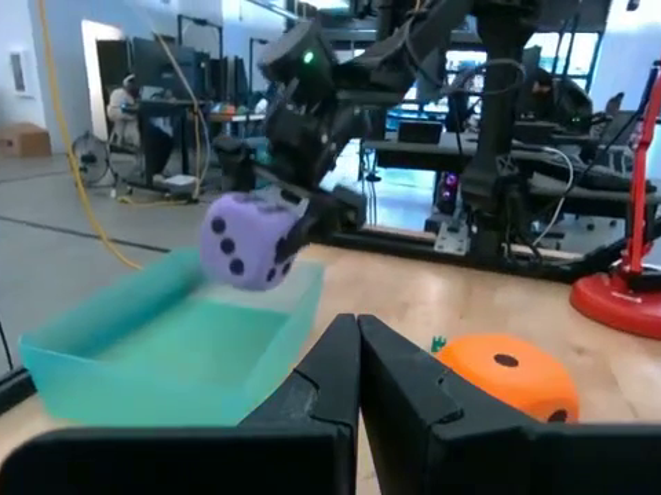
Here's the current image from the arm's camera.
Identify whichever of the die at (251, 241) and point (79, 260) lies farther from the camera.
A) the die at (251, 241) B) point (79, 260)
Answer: B
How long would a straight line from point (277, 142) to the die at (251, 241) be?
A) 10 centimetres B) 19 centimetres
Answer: A
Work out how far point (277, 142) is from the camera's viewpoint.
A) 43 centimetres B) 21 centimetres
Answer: A
